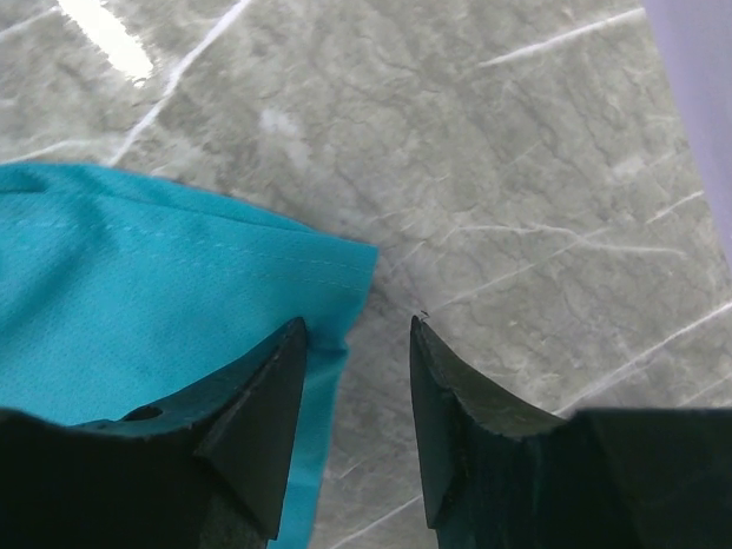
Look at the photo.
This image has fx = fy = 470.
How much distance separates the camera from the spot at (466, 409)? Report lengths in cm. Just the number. 7.7
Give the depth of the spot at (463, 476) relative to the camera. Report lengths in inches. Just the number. 2.3
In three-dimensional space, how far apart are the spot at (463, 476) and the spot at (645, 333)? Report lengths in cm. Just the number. 18.8
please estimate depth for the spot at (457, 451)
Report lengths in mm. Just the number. 62
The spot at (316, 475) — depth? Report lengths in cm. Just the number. 17.2
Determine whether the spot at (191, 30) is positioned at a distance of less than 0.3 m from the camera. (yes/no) Yes
